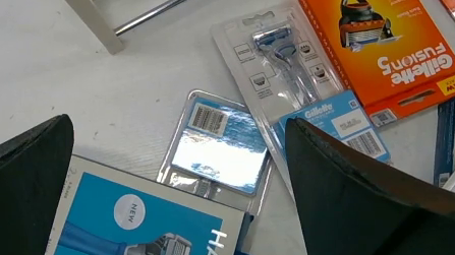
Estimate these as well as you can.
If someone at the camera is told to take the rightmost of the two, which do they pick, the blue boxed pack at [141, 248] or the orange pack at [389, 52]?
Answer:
the orange pack
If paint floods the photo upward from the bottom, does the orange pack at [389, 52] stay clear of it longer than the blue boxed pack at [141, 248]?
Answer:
yes
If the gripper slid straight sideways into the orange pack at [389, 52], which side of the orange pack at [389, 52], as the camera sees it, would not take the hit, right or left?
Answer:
right
